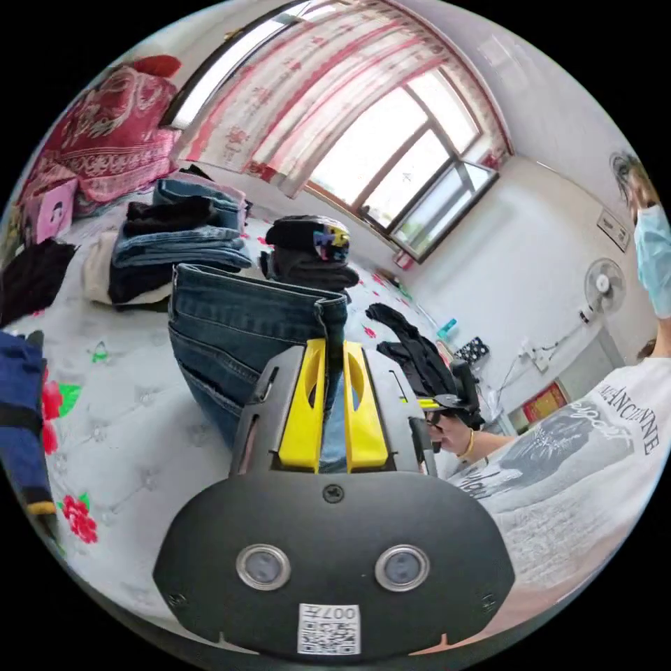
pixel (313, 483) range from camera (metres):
0.049
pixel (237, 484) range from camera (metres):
0.046
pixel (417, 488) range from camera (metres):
0.047
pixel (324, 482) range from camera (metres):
0.050
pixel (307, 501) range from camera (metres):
0.045
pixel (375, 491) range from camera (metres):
0.047
